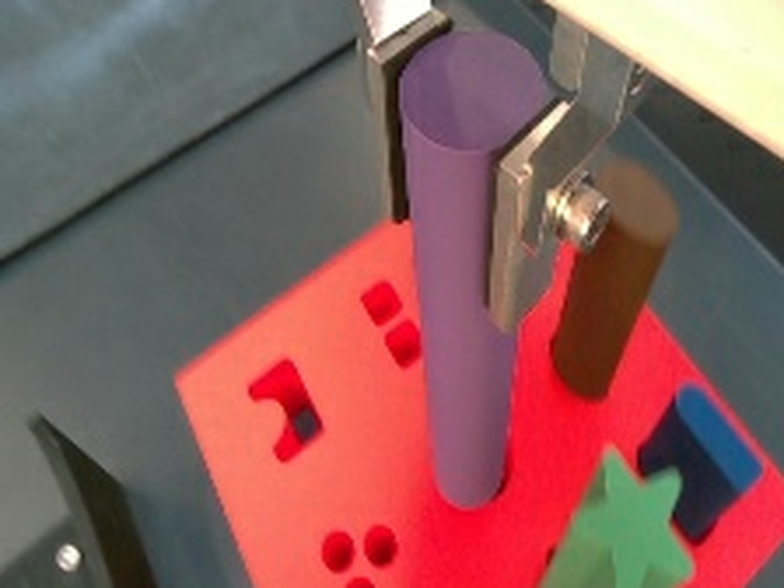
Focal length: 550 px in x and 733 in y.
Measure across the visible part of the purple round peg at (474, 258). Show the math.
Real size ≈ 15.1 cm
Edge pixels: (474, 33), (474, 505)
Apparent size = 505 − 33 = 472 px
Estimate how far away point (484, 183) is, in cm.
11.6
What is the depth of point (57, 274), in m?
0.381
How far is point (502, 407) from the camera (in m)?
0.192
